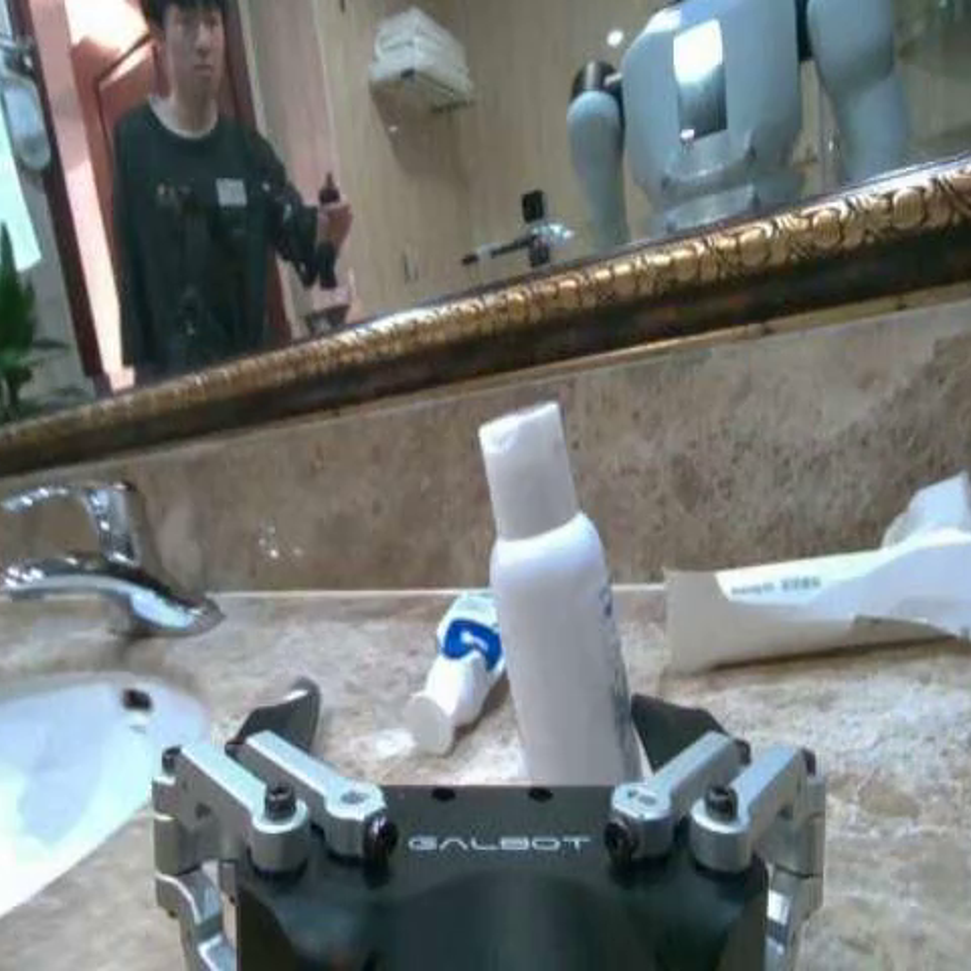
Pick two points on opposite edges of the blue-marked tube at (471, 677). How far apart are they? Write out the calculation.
Real span ≈ 3.7 cm
Edge pixels: (432, 662), (494, 687)
Span in the image = sqrt((494 - 432)^2 + (687 - 662)^2) = 67 px
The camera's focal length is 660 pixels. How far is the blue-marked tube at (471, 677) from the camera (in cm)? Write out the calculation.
Depth = focal length * real span / span in the image = 660 * 3.7 / 67 = 36.4 cm
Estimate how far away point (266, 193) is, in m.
1.644
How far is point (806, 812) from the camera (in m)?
0.153
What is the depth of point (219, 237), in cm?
158.3
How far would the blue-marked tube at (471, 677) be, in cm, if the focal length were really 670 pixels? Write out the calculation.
Depth = focal length * real span / span in the image = 670 * 3.7 / 67 = 37.0 cm
